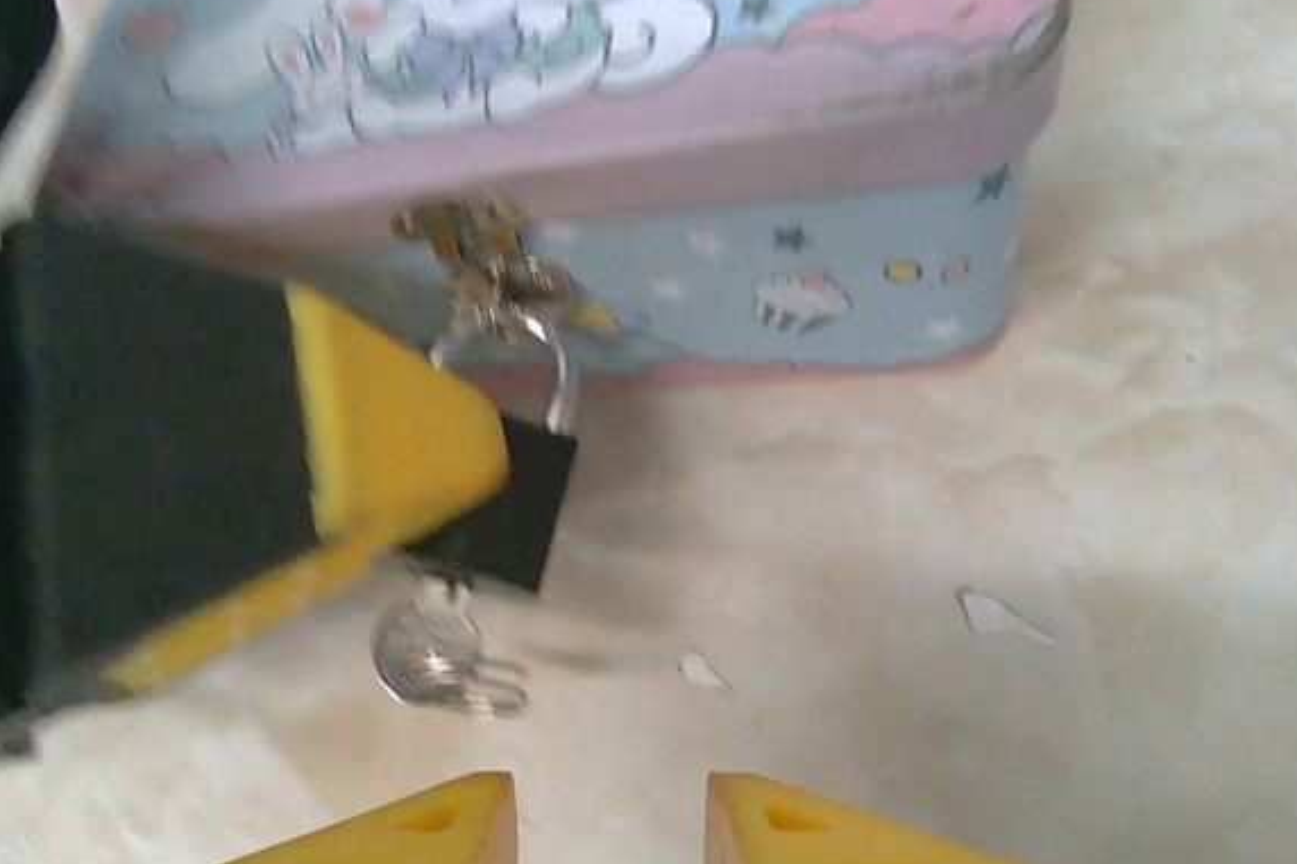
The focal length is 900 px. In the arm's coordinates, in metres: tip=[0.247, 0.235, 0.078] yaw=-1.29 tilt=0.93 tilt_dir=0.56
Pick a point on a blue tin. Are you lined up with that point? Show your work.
Blue tin: at (787, 268)
Going straight down, the gripper lands at: (748, 843)
Gap right in the picture: about 0.021 m
Gap up in the picture: about 0.087 m
Picture right, in the arm's axes = (cos(yaw), sin(yaw)) = (cos(-1.29), sin(-1.29)) = (0.277, -0.961)
Picture up, in the arm's axes = (-sin(yaw), cos(yaw)) = (0.961, 0.277)
Move = gap right * picture right + gap up * picture up = 0.021 * (0.277, -0.961) + 0.087 * (0.961, 0.277) = (0.089, 0.004) m
New position = tip + move = (0.247, 0.235) + (0.089, 0.004) = (0.336, 0.239) m
Distance to move = sqrt(0.089^2 + 0.004^2) = 0.089 m
Lined up (within 0.02 m)? 0.089 >= 0.02, so no
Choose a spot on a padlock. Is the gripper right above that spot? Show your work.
Padlock: at (527, 506)
Going straight down, the gripper lands at: (748, 843)
Gap right in the picture: about -0.024 m
Gap up in the picture: about 0.050 m
Picture right, in the arm's axes = (cos(yaw), sin(yaw)) = (cos(-1.29), sin(-1.29)) = (0.277, -0.961)
Picture up, in the arm's axes = (-sin(yaw), cos(yaw)) = (0.961, 0.277)
Move = gap right * picture right + gap up * picture up = -0.024 * (0.277, -0.961) + 0.050 * (0.961, 0.277) = (0.041, 0.037) m
New position = tip + move = (0.247, 0.235) + (0.041, 0.037) = (0.288, 0.272) m
Distance to move = sqrt(0.041^2 + 0.037^2) = 0.055 m
Lined up (within 0.02 m)? 0.055 >= 0.02, so no
